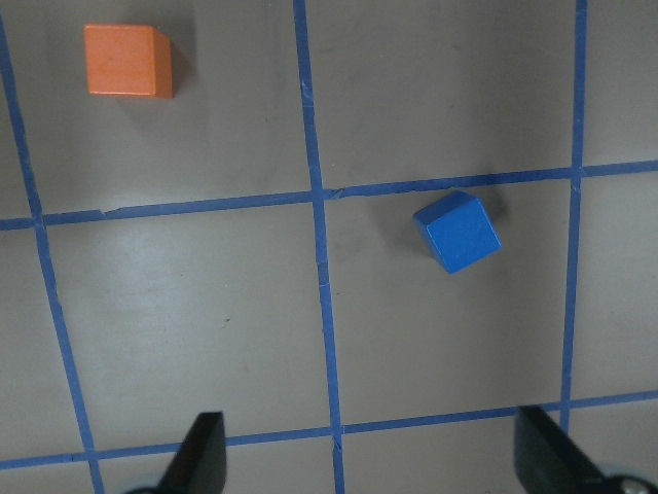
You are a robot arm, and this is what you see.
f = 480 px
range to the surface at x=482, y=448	49.7 cm
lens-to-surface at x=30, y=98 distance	39.2 cm
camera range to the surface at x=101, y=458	47.4 cm
